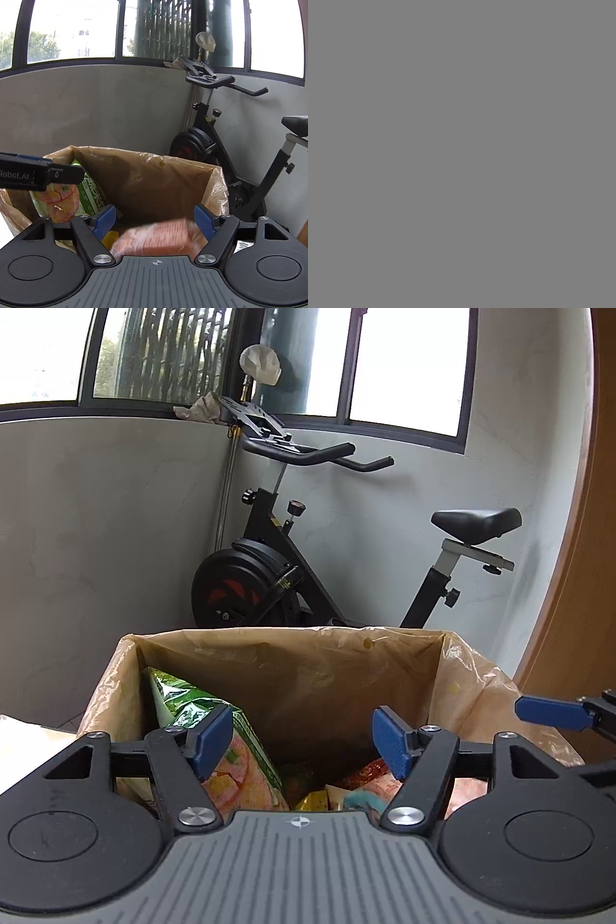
So how far away from us is point column 17, row 95 in this picture in centimetres? -> Estimated at 80.6 cm.
If I'm looking through this camera, how far away is the black exercise bike near column 271, row 176 in centimetres? -> Estimated at 73.2 cm.
between point column 291, row 72 and point column 161, row 82 which is further from camera -> I think point column 161, row 82.
Depth to point column 236, row 161, please. Answer in centimetres. -> Roughly 123.4 cm from the viewpoint.
